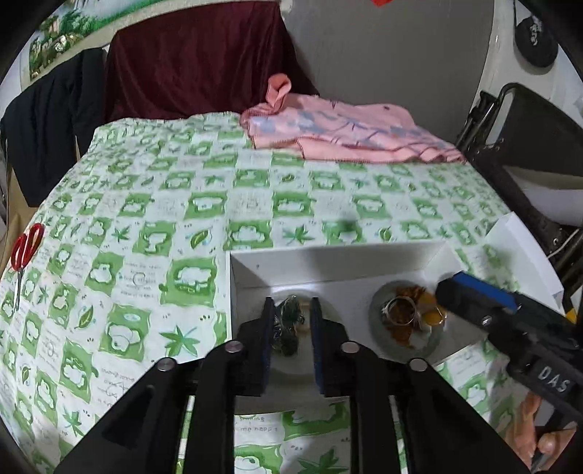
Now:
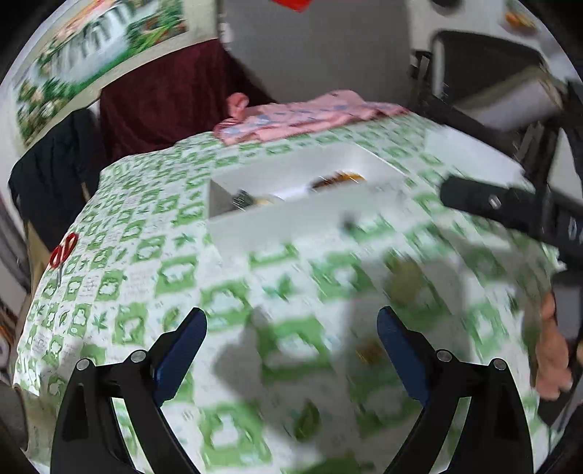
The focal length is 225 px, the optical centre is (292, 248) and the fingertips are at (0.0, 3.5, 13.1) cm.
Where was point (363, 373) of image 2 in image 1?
out of view
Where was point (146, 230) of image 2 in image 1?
[122, 284]
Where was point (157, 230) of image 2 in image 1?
[137, 296]
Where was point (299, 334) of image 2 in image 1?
out of view
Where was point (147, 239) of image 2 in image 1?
[122, 308]
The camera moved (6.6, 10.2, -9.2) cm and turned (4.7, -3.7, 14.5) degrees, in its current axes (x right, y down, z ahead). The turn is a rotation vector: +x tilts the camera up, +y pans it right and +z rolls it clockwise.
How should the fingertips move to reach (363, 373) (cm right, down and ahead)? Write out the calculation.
Same point in image 1: out of view, so can't triangulate
Estimated depth ≈ 11.4 cm
Right of the camera ≈ 4.2 cm
Down from the camera ≈ 7.4 cm
Offset = (right, down, depth) - fingertips = (4.2, 7.4, 11.4) - (0.0, 3.5, 13.1) = (4.2, 3.9, -1.7) cm
Between the fingers? no
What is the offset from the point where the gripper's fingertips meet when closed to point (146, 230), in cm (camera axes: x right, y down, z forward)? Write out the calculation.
Same point in image 1: (122, 284)
Lens distortion: too large to triangulate
Estimated depth ≈ 24.8 cm
Right of the camera ≈ -19.1 cm
Down from the camera ≈ -2.3 cm
Offset = (right, down, depth) - fingertips = (-19.1, -2.3, 24.8) - (0.0, 3.5, 13.1) = (-19.1, -5.8, 11.7) cm
Between the fingers? no
